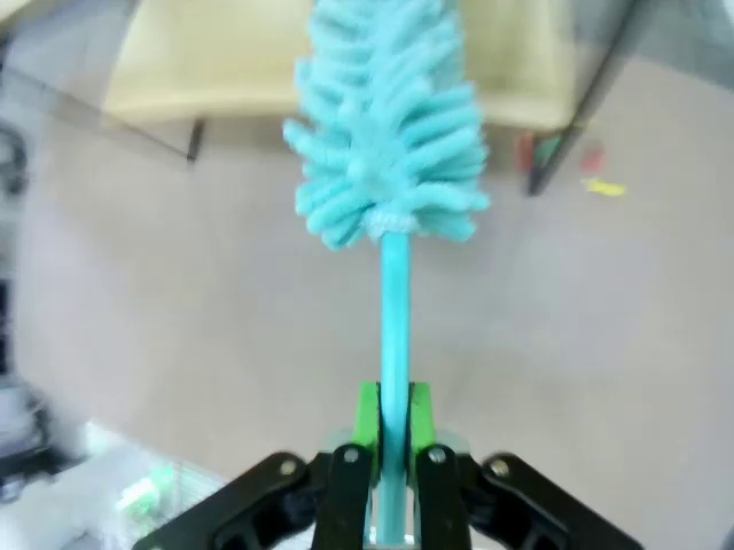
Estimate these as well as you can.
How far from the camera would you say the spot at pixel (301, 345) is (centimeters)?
That's 43.8 cm.

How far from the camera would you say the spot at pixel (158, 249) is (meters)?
Somewhere near 0.482 m.

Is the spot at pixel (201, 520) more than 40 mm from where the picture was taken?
yep

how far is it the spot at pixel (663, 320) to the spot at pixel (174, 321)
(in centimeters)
That's roughly 56.1 cm.

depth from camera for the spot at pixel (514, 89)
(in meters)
That's 0.238 m.

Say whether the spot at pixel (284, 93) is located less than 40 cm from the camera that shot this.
yep

